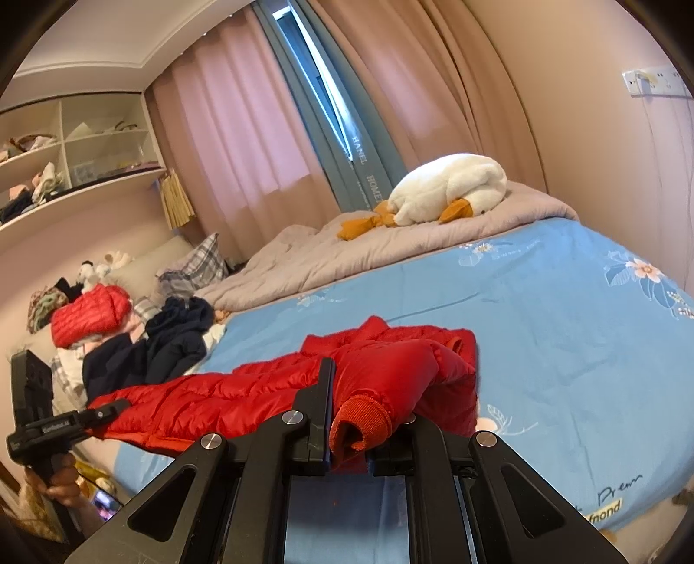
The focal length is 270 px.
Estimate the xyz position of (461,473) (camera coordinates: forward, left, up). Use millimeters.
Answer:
(61, -34, -51)

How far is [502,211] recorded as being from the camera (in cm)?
75.7

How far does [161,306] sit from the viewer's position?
105.8cm

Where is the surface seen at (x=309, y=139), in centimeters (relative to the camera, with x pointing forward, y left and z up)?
(138.3, 21.5, 94.1)

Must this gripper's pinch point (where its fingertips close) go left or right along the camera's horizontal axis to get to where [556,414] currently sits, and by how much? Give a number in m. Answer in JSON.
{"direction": "right", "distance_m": 0.247}

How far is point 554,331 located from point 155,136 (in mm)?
2525

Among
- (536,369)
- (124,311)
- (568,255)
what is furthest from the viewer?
(124,311)

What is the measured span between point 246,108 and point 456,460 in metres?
1.95

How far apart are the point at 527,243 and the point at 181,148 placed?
2.16m

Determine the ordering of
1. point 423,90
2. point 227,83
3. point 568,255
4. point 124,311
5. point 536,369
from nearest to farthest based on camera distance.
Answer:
point 536,369
point 568,255
point 124,311
point 423,90
point 227,83

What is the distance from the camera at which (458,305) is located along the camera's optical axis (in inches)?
20.39

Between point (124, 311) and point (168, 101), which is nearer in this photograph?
point (124, 311)

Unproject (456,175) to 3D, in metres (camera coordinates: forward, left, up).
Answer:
(0.799, -0.379, 0.423)

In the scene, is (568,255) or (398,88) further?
(398,88)

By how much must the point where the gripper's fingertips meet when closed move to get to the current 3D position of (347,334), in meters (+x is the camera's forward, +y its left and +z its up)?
(0.424, -0.002, -0.038)

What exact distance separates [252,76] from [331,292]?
158.5cm

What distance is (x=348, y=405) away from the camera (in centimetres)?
7.1

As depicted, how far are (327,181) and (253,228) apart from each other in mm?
618

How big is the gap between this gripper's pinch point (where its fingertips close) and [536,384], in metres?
0.30

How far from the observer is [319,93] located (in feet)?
4.07

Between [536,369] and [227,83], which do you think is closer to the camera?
[536,369]

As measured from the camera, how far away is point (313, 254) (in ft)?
3.86

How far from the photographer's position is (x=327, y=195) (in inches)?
60.68

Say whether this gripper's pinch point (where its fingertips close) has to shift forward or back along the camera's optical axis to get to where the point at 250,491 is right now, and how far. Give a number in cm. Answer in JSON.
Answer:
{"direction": "back", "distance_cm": 8.2}

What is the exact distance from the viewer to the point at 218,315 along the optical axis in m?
1.08

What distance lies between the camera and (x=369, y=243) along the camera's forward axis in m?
0.92

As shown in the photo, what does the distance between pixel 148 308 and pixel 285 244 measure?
34.03 inches
